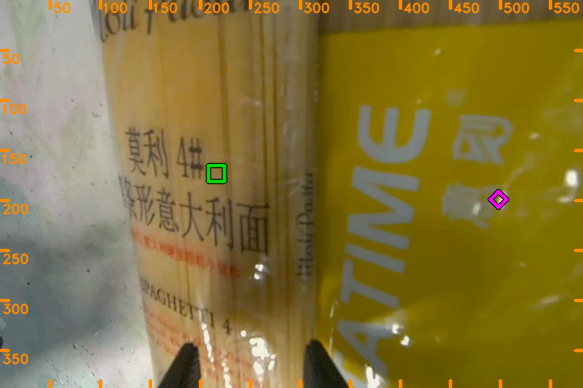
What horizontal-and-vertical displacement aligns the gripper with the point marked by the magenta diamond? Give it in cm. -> 5.4 cm right / 5.3 cm up
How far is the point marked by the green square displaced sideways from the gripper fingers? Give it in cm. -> 0.7 cm left
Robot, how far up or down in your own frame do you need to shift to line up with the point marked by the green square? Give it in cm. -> 5.0 cm up
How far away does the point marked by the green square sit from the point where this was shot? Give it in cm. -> 8.5 cm
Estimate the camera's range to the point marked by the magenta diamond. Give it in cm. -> 6.8 cm
